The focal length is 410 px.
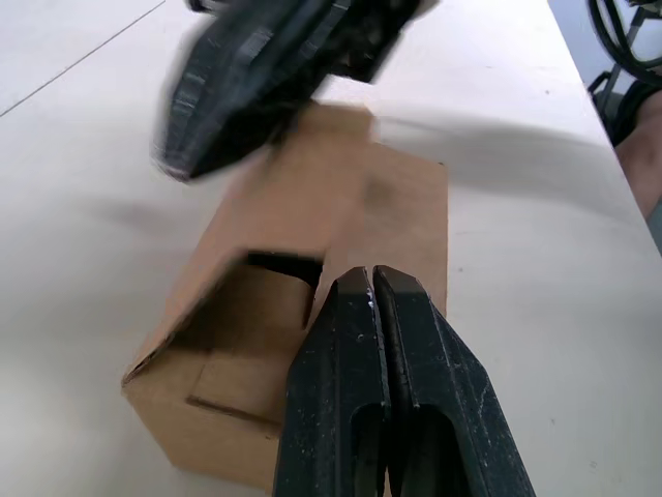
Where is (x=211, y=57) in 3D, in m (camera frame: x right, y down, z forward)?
(-0.026, -0.042, 0.090)

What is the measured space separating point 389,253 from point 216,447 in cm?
6.7

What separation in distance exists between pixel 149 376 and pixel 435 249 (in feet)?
0.271

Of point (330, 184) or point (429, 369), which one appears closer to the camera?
point (429, 369)

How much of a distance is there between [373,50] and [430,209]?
5.4cm

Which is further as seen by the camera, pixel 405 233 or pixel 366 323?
pixel 405 233

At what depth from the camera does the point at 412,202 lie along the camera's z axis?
0.130 m

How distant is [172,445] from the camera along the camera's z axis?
105 millimetres

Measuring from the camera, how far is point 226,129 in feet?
0.296

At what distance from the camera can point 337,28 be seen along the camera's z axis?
0.333 ft

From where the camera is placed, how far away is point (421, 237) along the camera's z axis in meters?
0.121

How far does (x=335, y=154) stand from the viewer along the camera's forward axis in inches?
4.89

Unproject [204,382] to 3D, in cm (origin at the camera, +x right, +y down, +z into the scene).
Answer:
(-2.8, 3.0, 8.9)

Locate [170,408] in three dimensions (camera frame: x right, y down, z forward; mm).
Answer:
(-35, 35, 88)

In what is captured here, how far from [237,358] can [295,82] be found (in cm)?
6.6

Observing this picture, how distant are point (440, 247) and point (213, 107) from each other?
7.4 centimetres

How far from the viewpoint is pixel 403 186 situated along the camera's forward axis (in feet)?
0.435

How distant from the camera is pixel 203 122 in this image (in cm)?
8.9

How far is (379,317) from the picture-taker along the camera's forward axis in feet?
0.230

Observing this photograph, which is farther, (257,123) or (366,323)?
(257,123)
